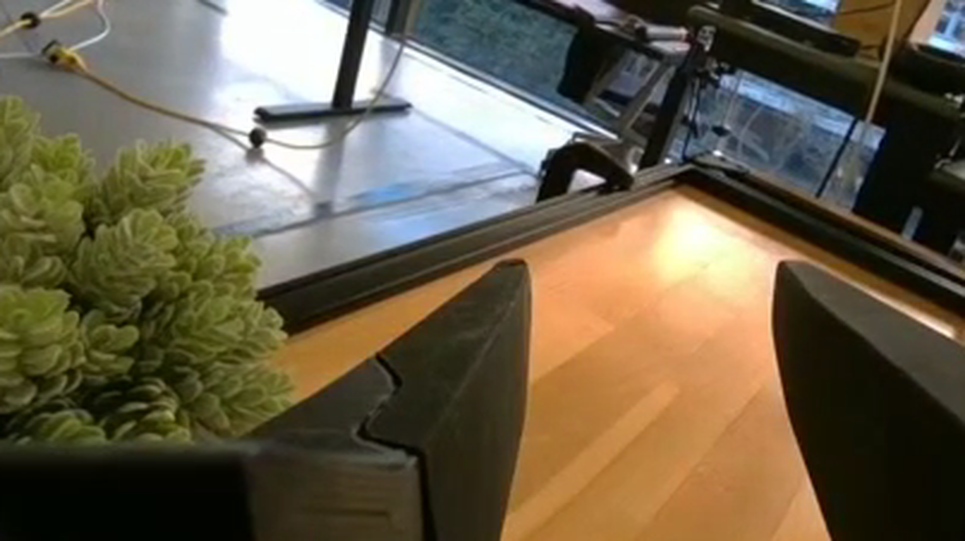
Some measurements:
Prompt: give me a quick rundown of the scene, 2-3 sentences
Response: Two black gripper fingers are spread over a wooden surface with a dark raised border, with a pale green succulent-like plant on the left. Beyond it is a shiny grey floor with a yellowish cable and a black metal leg and foot. At the back there are windows with greenery outside and some dark equipment in front of them.

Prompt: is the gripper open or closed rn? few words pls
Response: Open, nothing between the fingers

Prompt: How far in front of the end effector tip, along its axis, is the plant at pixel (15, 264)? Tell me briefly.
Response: Still 0.060m.

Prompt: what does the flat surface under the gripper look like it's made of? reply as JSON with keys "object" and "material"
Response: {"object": "flat surface under the gripper", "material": "wood"}

